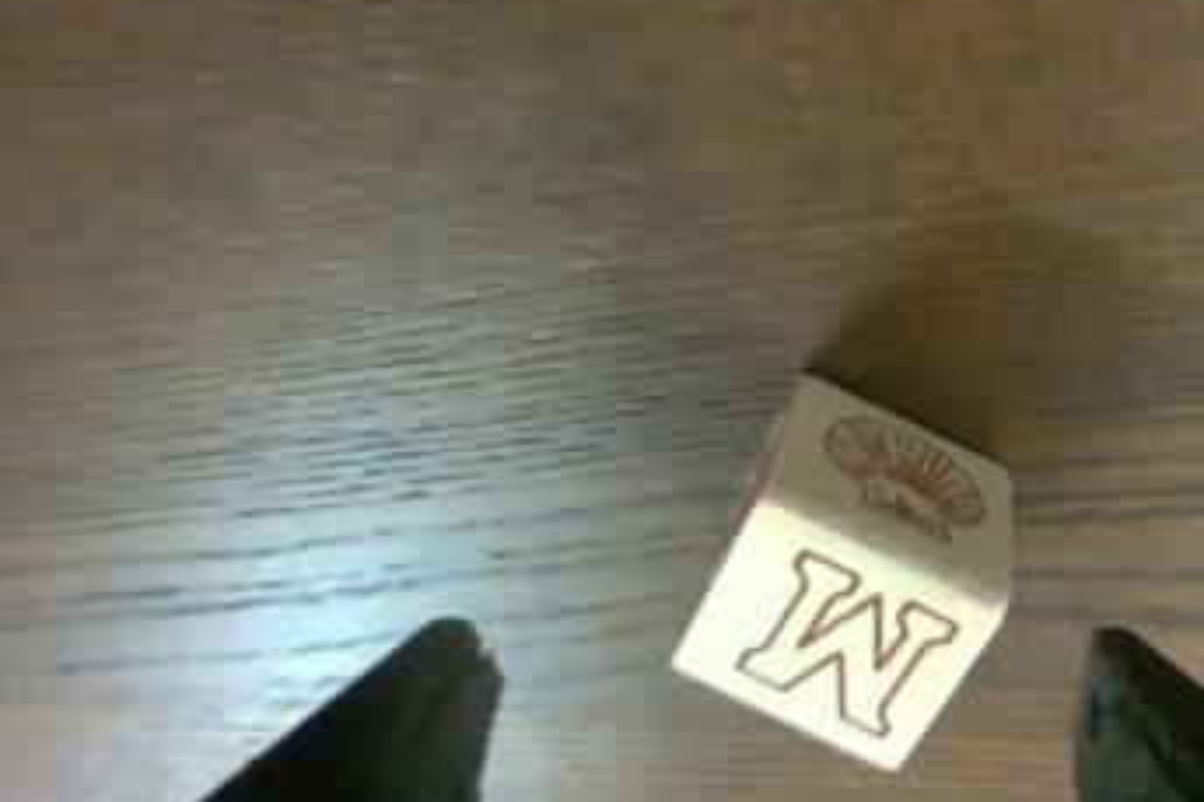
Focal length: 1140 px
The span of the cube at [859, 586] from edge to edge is 3 cm.
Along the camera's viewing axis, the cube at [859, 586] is 12 cm out.
